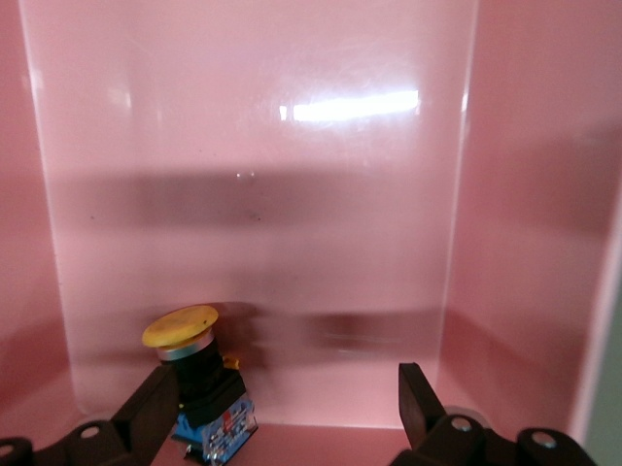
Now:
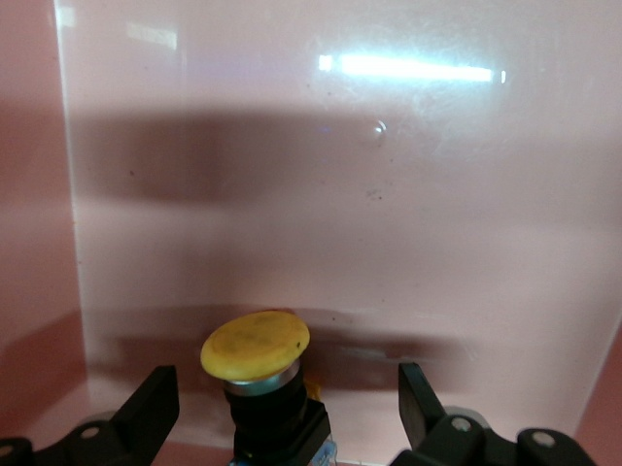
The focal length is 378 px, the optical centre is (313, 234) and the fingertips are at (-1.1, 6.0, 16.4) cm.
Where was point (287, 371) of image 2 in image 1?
[199, 341]
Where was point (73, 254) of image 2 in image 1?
[56, 277]
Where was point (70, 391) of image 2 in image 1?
[57, 379]
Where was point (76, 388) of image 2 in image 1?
[61, 377]
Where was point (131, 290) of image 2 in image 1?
[98, 300]
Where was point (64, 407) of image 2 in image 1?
[53, 390]
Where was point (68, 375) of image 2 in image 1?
[55, 366]
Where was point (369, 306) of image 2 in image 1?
[266, 296]
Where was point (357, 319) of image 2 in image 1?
[259, 307]
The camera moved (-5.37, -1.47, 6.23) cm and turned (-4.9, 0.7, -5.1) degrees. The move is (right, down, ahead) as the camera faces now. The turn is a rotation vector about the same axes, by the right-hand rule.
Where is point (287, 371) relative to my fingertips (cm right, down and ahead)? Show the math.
Same point in image 1: (199, 341)
Lens distortion: small
With the camera's turn undone = (199, 341) rotated by (4.9, -0.7, 5.1) degrees = (189, 297)
Disparity in x = 189 - 287 = -98 px
Pixels from centre = 189 - 313 = -124 px
Depth = (focal length * move right - pixels from centre * move ahead) / disparity = (378 * (-5.37) - (-124) * 6.23) / (-98) = (-2029.86 - (-772.52)) / (-98) = -1257.34 / (-98) = 12.8 cm
Right of the camera = (x - centre x) * depth / focal length = (287 - 313) * 12.8 / 378 = -0.9 cm
Down from the camera = (y - centre y) * depth / focal length = (371 - 234) * 12.8 / 378 = 4.6 cm
From the fingertips = (right, down, depth) - fingertips = (-0.9, 4.6, 12.8) - (-1.1, 6.0, 16.4) = (0.2, -1.4, -3.6) cm
Between the fingers? maybe
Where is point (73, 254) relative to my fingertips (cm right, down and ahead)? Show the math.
Same point in image 1: (56, 277)
Lens distortion: small
With the camera's turn undone = (56, 277) rotated by (4.9, -0.7, 5.1) degrees = (49, 221)
Disparity in y = 221 - 254 = -33 px
Pixels from centre = 221 - 234 = -13 px
Depth = (focal length * move down - pixels from centre * move ahead) / disparity = (378 * (-1.47) - (-13) * 6.23) / (-33) = (-555.66 - (-80.99)) / (-33) = -474.67 / (-33) = 14.4 cm
Right of the camera ≈ -9.3 cm
Down from the camera ≈ 0.8 cm
From the fingertips = (right, down, depth) - fingertips = (-9.3, 0.8, 14.4) - (-1.1, 6.0, 16.4) = (-8.2, -5.2, -2.0) cm
Between the fingers? no
